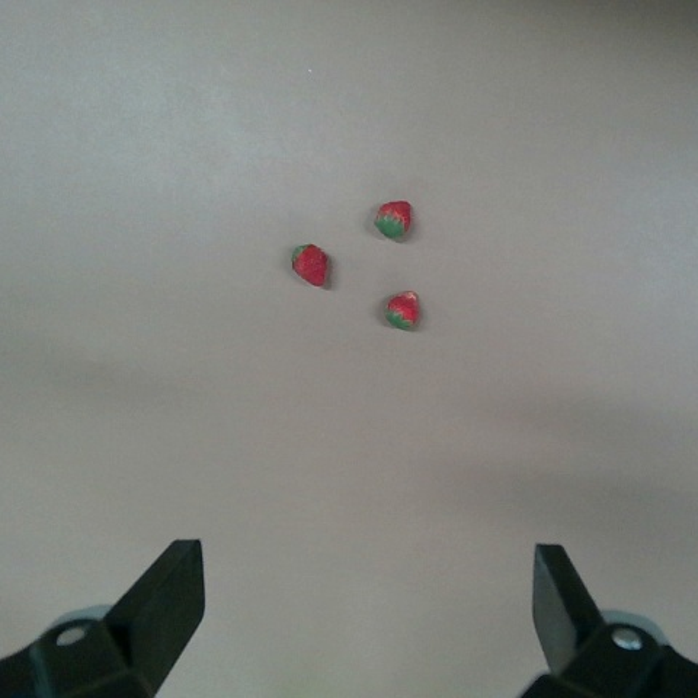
<question>What forward advance puts the fingertips level with the strawberry near x=393, y=218? Tell me briefly.</question>
<answer>The strawberry near x=393, y=218 is 35.7 centimetres ahead.</answer>
<question>Give the vertical distance between the gripper's pointing direction and the strawberry near x=393, y=218 in the hand-mounted camera view. Tell me briefly.</question>
<answer>You need 13.8 centimetres up.</answer>
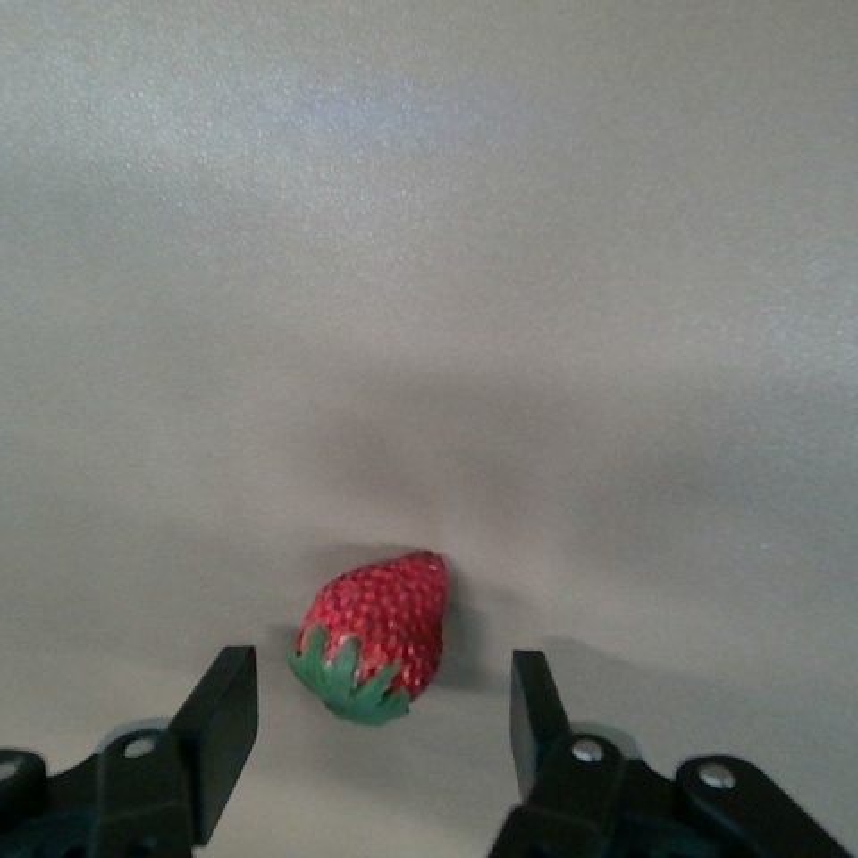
<question>Give the vertical distance between the gripper's pointing direction and the strawberry near x=367, y=653 in the hand-mounted camera view. Tell me briefly.</question>
<answer>You need 1.9 centimetres up.</answer>
